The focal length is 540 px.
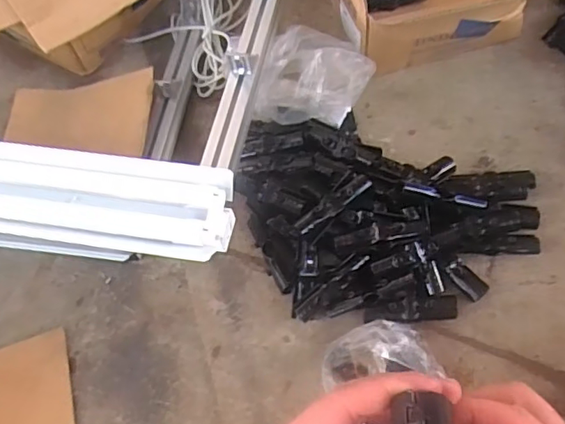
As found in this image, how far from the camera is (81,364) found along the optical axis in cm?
78.8

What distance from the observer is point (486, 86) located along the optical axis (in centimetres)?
99.0

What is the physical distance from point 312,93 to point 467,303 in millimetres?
407

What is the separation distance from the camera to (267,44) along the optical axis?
3.001 feet

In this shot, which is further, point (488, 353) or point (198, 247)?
point (488, 353)

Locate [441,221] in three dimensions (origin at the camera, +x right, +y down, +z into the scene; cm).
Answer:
(23.7, 1.4, 79.3)

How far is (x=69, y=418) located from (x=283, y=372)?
0.296 metres

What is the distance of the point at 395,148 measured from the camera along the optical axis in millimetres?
933

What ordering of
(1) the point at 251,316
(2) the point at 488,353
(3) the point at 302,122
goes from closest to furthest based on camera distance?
(2) the point at 488,353 → (1) the point at 251,316 → (3) the point at 302,122

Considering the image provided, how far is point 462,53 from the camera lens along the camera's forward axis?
1.024 m

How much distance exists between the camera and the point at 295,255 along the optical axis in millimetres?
818

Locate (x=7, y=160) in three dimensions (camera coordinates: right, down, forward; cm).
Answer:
(-37.5, -7.0, 76.1)

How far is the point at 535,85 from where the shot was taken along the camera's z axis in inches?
38.90

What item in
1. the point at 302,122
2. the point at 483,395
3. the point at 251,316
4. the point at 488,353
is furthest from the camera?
the point at 302,122

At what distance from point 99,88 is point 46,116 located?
4.55 inches

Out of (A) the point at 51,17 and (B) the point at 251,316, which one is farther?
(A) the point at 51,17

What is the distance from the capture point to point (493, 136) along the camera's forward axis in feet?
3.027

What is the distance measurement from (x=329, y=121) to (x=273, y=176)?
0.142 m

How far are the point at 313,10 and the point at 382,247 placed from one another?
2.023ft

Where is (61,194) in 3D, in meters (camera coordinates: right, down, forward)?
(-0.290, -0.023, 0.730)

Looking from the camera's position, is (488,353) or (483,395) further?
(488,353)

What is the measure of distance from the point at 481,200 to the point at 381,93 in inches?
12.03

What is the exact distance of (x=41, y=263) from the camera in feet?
2.888
